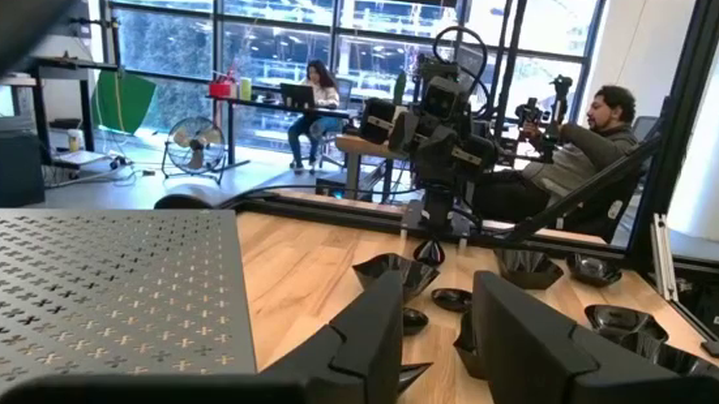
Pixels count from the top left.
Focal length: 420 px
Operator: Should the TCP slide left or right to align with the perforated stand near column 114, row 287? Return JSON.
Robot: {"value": "left"}
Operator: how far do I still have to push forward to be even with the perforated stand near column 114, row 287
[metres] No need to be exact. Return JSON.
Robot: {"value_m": 0.10}
